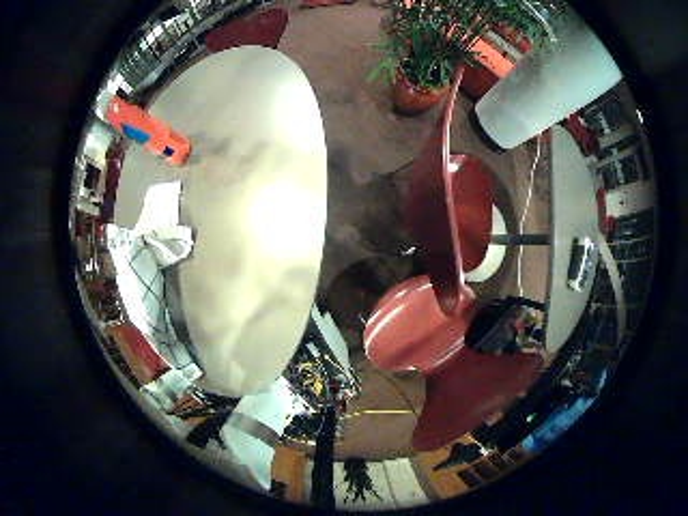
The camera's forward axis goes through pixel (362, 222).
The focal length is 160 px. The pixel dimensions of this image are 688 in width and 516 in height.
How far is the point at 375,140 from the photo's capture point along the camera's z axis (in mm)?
1081

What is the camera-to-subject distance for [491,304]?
0.847 meters

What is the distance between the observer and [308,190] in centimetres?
19.7

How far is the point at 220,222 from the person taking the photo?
0.590 ft

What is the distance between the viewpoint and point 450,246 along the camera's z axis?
0.623ft

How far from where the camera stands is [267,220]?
18.8 centimetres

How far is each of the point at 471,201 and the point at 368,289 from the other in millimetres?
746

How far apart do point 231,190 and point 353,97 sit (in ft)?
4.297

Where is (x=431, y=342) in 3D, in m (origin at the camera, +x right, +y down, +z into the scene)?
(0.269, 0.518, 0.517)

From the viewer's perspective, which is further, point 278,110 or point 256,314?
point 278,110

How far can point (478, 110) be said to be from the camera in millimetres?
1113

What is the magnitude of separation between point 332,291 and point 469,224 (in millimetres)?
823

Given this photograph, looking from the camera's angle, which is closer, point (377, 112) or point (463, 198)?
point (463, 198)

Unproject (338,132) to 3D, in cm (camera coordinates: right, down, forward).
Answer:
(-18.7, -59.1, 106.0)

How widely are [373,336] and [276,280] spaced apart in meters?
0.498

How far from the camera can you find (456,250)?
0.179m

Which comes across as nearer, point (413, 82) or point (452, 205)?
point (452, 205)
